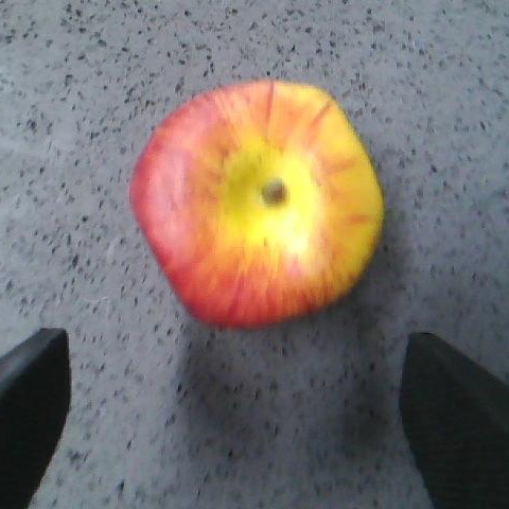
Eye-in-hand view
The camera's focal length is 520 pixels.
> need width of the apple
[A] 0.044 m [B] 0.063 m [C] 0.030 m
B
